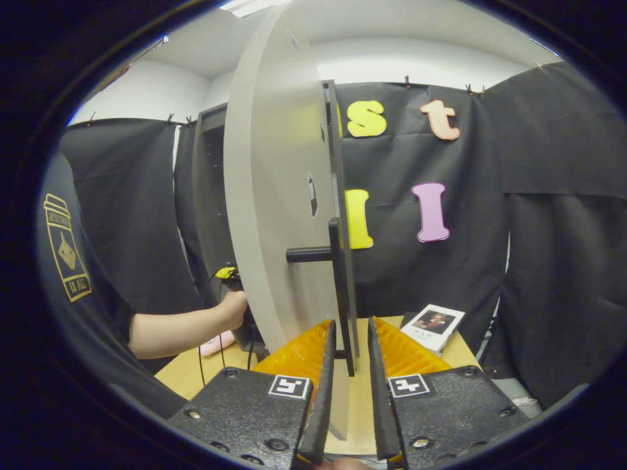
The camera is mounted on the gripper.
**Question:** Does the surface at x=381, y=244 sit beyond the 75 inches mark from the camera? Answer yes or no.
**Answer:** No.

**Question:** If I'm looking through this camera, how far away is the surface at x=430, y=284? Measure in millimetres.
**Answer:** 846 millimetres.

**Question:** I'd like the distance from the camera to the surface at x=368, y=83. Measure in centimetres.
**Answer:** 88.0 centimetres.

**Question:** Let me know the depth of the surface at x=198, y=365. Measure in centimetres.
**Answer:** 53.8 centimetres.

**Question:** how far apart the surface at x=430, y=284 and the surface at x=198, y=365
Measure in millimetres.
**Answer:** 1068 millimetres.

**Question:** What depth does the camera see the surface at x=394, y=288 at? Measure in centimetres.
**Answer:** 88.2 centimetres.

